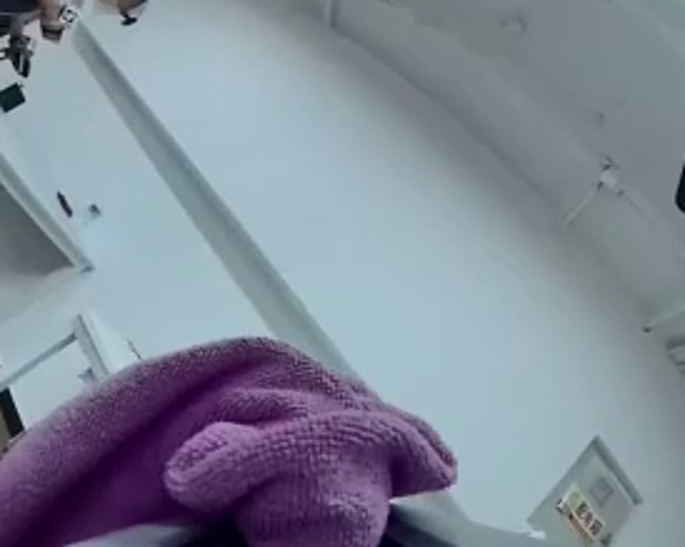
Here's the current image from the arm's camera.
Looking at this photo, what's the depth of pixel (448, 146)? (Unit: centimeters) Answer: 228 centimeters
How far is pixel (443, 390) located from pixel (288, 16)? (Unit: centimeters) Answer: 303 centimeters
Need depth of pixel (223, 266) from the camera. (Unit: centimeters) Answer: 181 centimeters
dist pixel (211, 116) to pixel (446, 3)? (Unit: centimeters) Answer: 157 centimeters
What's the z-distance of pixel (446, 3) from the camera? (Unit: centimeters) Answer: 208 centimeters
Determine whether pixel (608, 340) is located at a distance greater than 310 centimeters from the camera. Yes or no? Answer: No
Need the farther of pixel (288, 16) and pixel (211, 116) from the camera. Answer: Pixel (288, 16)
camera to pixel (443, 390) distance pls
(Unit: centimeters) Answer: 154 centimeters
